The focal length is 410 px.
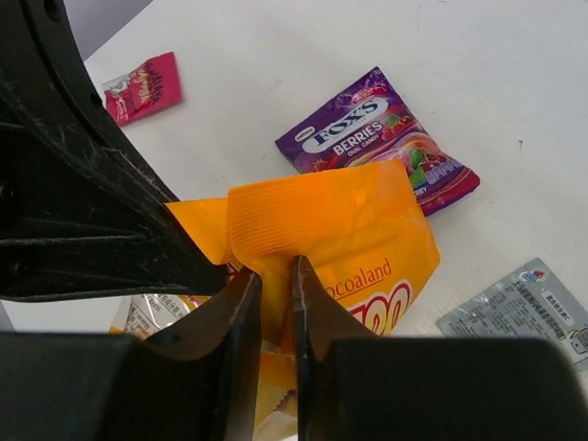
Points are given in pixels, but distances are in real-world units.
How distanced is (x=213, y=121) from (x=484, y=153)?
30.2cm

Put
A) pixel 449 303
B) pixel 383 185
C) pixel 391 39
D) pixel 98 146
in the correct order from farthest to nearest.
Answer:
pixel 391 39 → pixel 449 303 → pixel 383 185 → pixel 98 146

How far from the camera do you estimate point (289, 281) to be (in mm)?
141

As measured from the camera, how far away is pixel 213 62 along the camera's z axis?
1.712ft

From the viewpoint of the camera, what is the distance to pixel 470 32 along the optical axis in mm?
442

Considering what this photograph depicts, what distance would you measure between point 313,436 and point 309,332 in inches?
0.74

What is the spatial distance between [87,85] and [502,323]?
34.2cm

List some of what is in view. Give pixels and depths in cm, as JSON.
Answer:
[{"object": "small red packet", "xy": [145, 87], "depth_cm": 53.1}, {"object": "silver-grey sachet", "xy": [522, 314], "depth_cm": 33.6}, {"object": "purple packet", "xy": [381, 141], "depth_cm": 39.6}]

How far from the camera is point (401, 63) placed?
452 mm

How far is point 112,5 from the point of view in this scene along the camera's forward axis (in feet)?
1.944

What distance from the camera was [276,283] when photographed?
0.137m

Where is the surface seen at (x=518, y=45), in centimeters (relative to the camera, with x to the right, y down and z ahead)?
(23.6, -18.4, 42.4)

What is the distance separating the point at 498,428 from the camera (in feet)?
0.100

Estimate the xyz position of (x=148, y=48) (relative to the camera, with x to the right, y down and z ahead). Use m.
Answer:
(-0.201, -0.236, 0.560)

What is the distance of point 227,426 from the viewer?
0.219ft

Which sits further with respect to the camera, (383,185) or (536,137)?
(536,137)

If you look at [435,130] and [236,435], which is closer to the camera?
[236,435]

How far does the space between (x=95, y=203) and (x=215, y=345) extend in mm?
94
